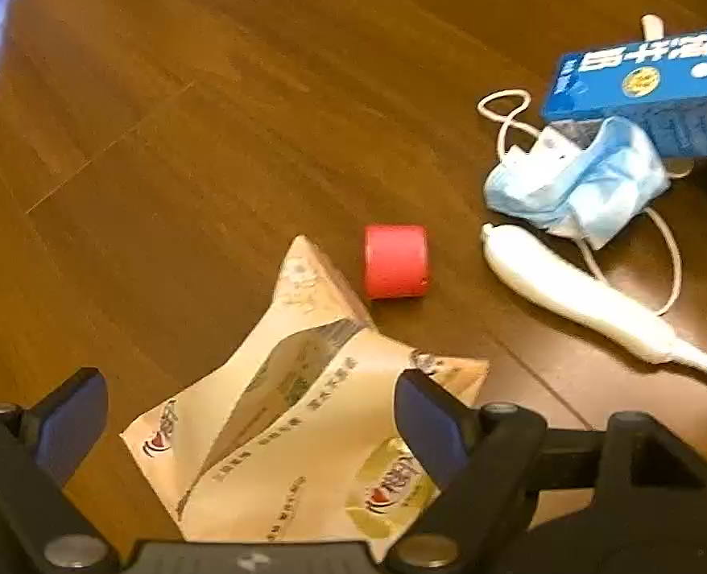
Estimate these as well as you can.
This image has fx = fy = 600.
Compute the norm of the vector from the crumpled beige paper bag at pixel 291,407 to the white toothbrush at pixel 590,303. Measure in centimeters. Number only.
15.2
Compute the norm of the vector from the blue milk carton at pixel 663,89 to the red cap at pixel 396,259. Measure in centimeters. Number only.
14.5
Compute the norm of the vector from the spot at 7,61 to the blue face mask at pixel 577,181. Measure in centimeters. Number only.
44.3
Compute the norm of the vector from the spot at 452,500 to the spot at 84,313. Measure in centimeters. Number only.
28.0
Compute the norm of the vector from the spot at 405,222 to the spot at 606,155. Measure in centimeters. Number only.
10.8
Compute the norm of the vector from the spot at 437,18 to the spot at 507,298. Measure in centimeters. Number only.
20.2
